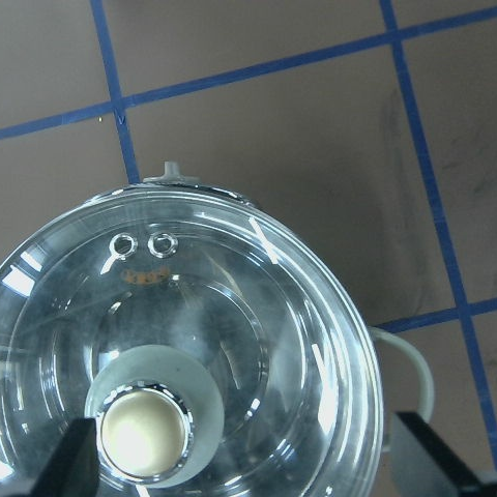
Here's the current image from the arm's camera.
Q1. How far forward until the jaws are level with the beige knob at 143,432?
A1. About 5 centimetres.

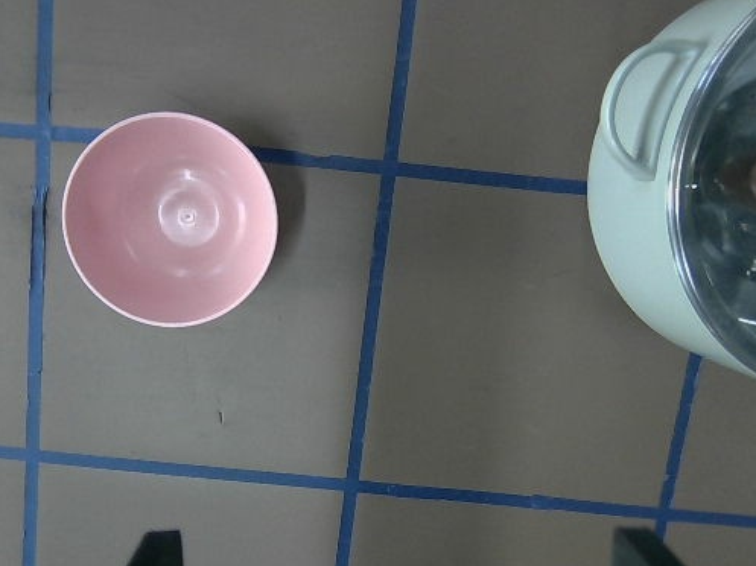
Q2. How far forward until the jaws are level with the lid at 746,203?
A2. About 29 centimetres.

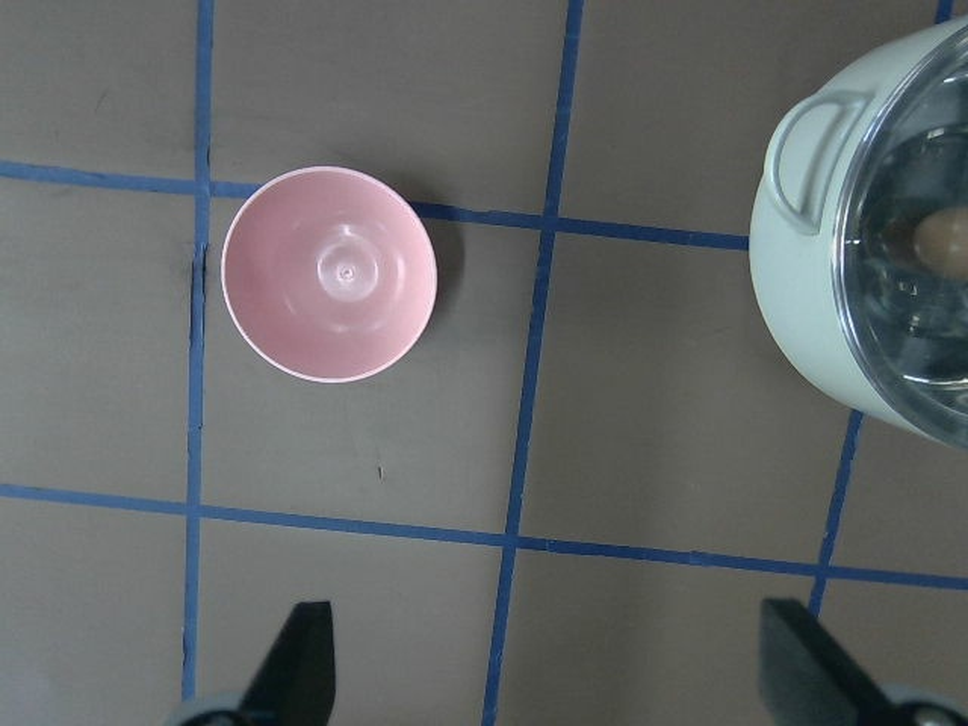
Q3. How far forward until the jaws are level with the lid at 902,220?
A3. About 29 centimetres.

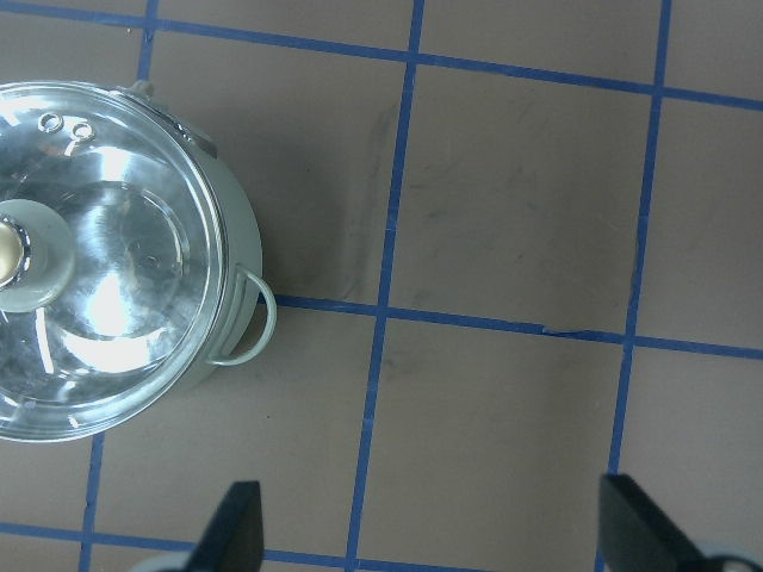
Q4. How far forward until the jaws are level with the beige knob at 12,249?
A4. About 15 centimetres.

